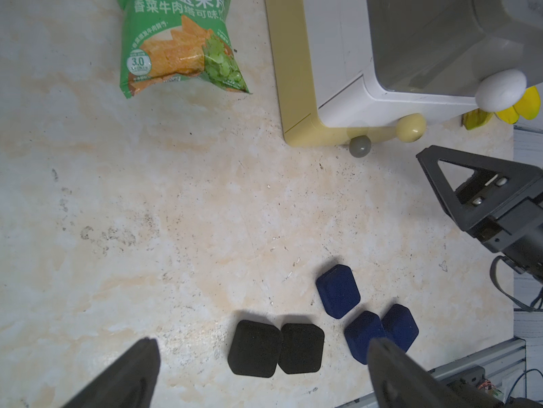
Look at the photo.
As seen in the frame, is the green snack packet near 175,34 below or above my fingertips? Above
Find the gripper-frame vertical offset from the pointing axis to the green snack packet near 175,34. 13.2cm up
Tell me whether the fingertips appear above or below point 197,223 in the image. Below
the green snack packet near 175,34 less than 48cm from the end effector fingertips Yes
